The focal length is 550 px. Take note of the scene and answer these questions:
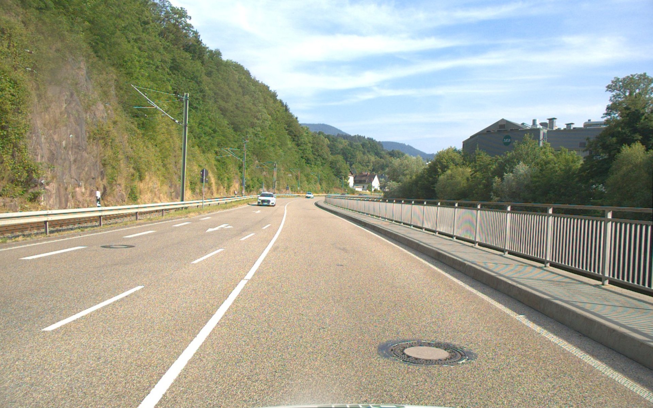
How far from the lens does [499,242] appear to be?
44.9 ft

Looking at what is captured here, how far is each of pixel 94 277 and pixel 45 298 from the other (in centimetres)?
163

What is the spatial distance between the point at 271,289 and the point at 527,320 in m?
3.70

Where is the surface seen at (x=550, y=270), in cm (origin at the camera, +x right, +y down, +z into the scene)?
(383, 117, 962)

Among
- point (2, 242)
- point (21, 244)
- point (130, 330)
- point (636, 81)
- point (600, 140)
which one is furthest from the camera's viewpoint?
point (600, 140)

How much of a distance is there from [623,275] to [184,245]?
10.4 m

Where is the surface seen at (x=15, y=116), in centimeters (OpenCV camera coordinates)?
(-1570, -396, 2725)

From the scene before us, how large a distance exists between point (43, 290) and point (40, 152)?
86.2 feet

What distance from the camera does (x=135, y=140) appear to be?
5106 centimetres

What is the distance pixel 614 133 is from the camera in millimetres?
54081

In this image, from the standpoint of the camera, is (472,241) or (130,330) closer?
(130,330)

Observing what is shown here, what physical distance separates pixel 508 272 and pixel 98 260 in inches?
317

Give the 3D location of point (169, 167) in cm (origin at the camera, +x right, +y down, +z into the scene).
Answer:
(-1880, -363, 6349)

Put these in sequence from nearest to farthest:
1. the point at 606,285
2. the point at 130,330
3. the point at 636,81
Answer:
the point at 130,330 < the point at 606,285 < the point at 636,81

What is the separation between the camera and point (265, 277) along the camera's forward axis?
31.5 ft

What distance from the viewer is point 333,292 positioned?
8076mm

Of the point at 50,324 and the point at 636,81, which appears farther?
the point at 636,81

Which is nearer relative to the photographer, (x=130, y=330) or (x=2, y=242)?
(x=130, y=330)

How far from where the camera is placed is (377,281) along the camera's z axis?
30.4 feet

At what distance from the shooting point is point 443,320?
6.46m

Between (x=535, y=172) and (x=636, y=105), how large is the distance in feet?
43.8

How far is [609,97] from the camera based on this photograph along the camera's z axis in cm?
5633

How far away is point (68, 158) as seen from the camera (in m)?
33.8
